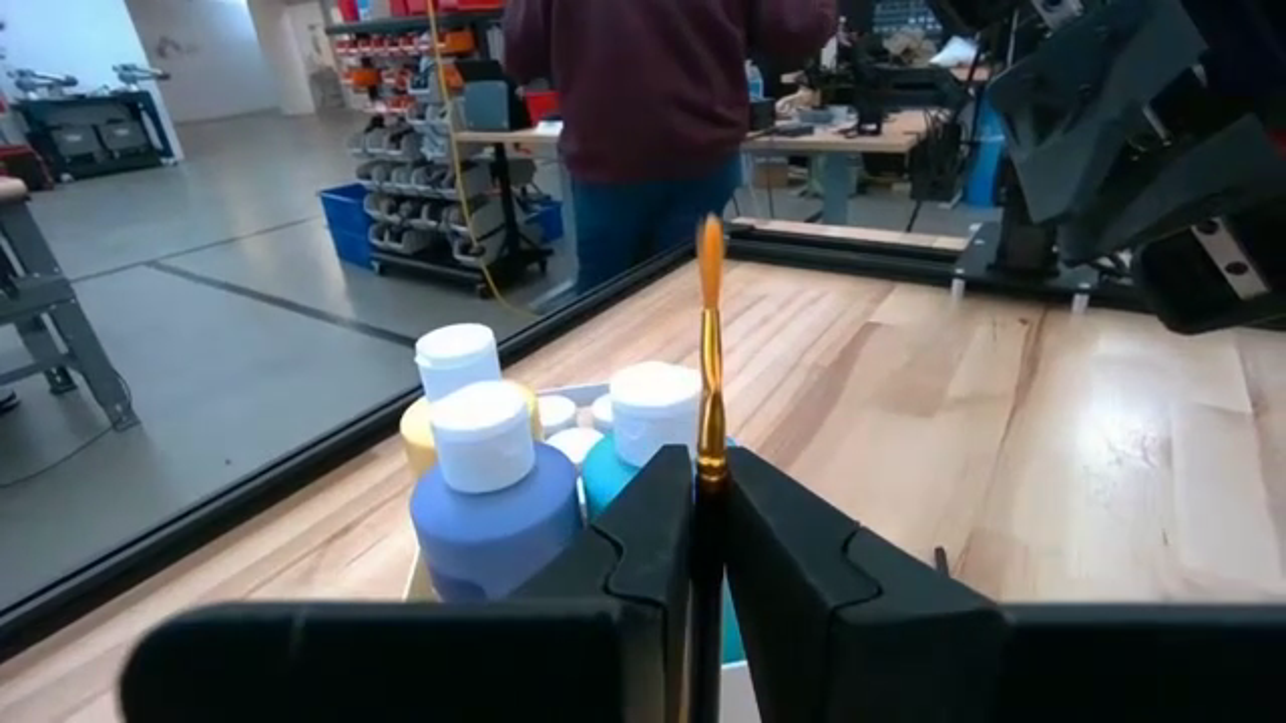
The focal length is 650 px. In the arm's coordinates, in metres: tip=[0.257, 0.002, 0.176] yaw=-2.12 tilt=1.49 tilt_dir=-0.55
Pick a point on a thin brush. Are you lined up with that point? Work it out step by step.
Thin brush: at (712, 432)
Where the gripper would land, going straight down: below the image
Offset right in the image ≈ 0.000 m
Offset up in the image ≈ -0.004 m
Image right, in the arm's axes = (cos(yaw), sin(yaw)) = (cos(-2.12), sin(-2.12)) = (-0.522, -0.853)
Image up, in the arm's axes = (-sin(yaw), cos(yaw)) = (0.853, -0.522)
Move = offset right · image right + offset up · image up = 0.000 · (-0.522, -0.853) + (-0.004) · (0.853, -0.522) = (-0.003, 0.002) m
Target = tip + move = (0.257, 0.002) + (-0.003, 0.002) = (0.254, 0.004) m
Length of the move = √((-0.003)² + 0.002²) = 0.004 m
Lined up (within 0.02 m)? 0.004 < 0.02, so yes
